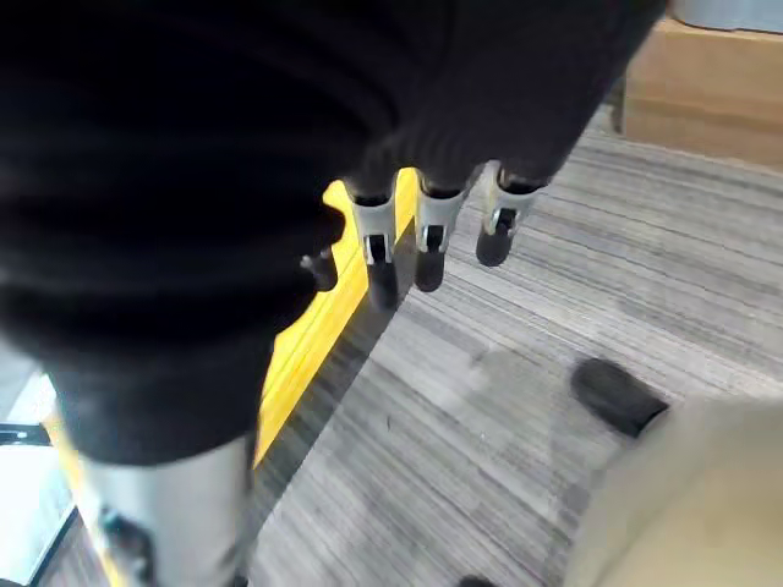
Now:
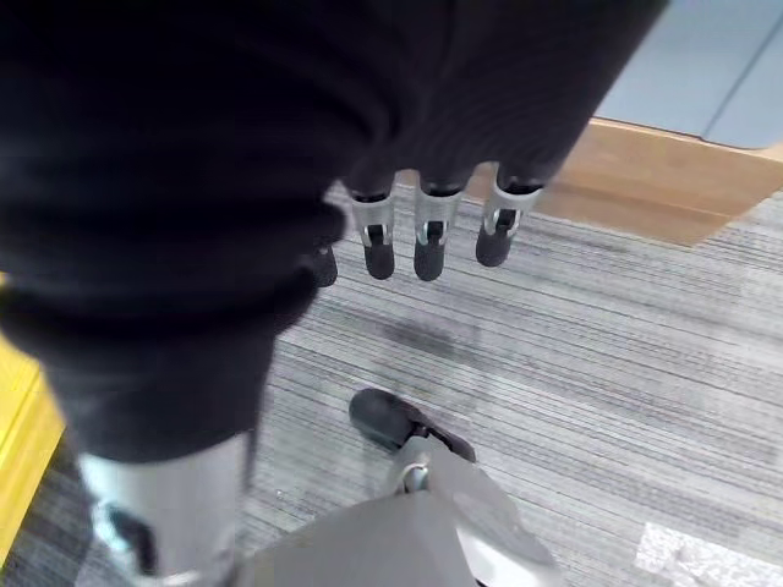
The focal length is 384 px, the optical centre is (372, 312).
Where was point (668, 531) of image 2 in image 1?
out of view
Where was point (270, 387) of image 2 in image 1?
[487, 339]
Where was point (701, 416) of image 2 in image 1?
out of view
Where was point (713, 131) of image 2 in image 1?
out of view
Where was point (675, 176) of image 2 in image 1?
out of view
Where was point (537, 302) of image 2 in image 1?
out of view
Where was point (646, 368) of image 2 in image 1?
out of view
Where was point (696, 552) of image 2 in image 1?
out of view
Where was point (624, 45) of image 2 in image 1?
on the gripper
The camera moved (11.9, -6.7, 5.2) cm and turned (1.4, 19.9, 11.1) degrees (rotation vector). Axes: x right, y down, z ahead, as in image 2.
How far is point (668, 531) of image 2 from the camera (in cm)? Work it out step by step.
Same point in image 1: out of view, so can't triangulate
Depth by eye ≈ 43.5 cm
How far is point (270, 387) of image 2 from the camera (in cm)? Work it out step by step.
Same point in image 1: (487, 339)
Lens distortion: small
Corrected for the turn = (487, 339) rotated by (-1.4, -19.9, -11.1) degrees = (355, 338)
Parallax in x = 355 − 270 = 85 px
Pixels from centre = 355 − 372 = -17 px
Depth = (focal length × move right − pixels from centre × move ahead) ÷ parallax = (384 × 11.9 − (-17) × 5.2) ÷ 85 = (4569.6 − (-88.4)) ÷ 85 = 4658 ÷ 85 = 54.8 cm
